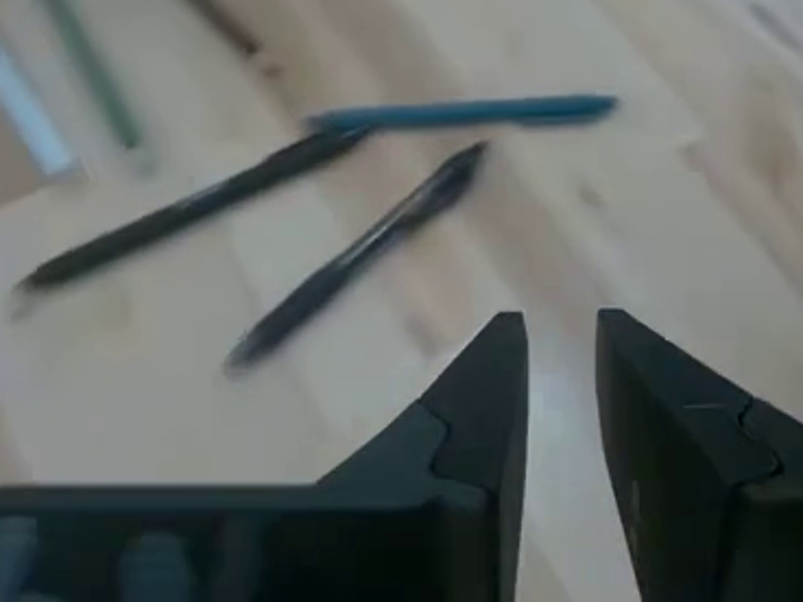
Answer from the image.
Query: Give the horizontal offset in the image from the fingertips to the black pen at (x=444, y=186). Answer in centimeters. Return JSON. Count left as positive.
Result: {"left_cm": 3.3}
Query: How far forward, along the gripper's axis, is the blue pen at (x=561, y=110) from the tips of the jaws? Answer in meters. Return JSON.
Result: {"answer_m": 0.235}
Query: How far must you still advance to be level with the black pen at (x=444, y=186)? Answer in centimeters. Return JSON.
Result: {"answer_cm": 19.8}
